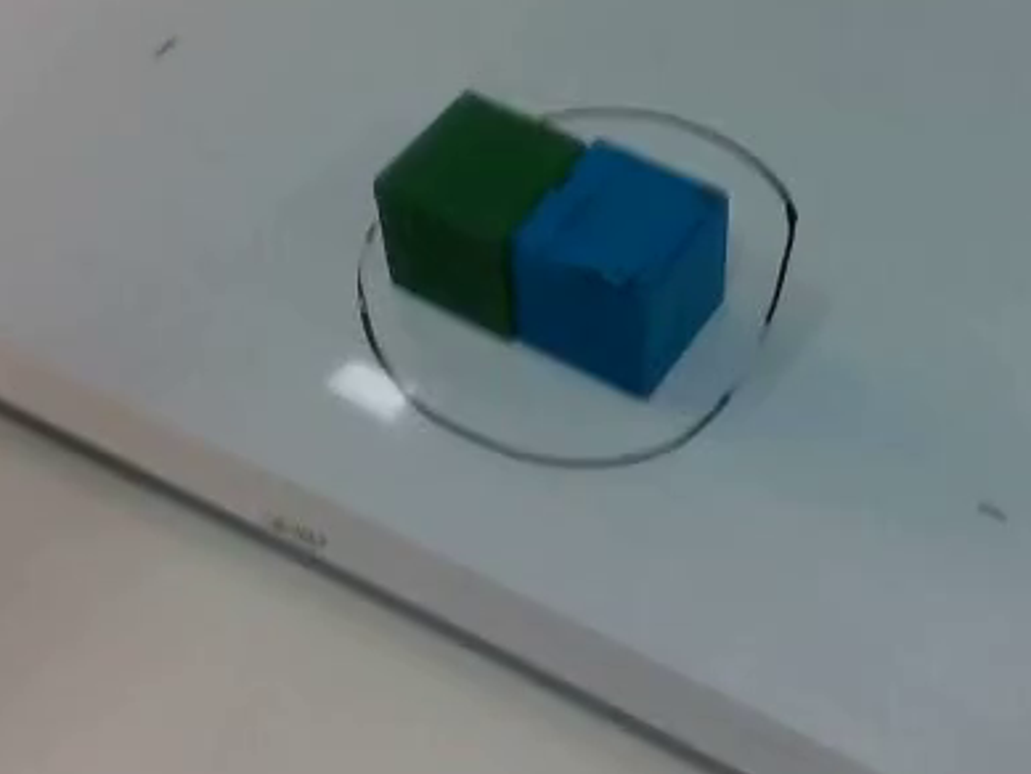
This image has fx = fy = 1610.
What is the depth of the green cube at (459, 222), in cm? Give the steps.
Real size ≈ 6.6 cm
Opposite edges: (427, 297), (508, 110)
Apparent size = sqrt((508 - 427)^2 + (297 - 110)^2) = 204 px
Distance = focal length * real size / apparent size = 1610 * 6.6 / 204 = 52.1 cm
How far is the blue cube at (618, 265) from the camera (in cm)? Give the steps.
Real size ≈ 6.7 cm
Opposite edges: (570, 363), (666, 171)
Apparent size = sqrt((666 - 570)^2 + (363 - 171)^2) = 215 px
Distance = focal length * real size / apparent size = 1610 * 6.7 / 215 = 50.2 cm
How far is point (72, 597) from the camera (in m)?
0.46
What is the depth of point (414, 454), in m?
0.49
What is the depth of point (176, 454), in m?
0.49
